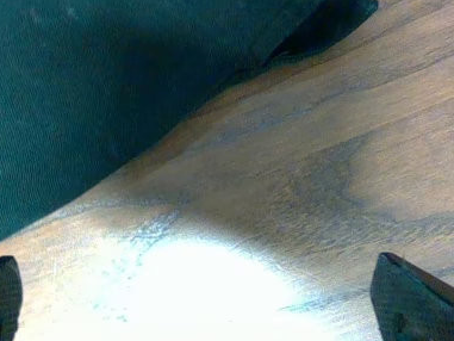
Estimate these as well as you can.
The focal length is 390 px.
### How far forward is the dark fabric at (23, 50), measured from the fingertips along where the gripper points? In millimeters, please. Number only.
85

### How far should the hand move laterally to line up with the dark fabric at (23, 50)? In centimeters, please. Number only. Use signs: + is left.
+6.9

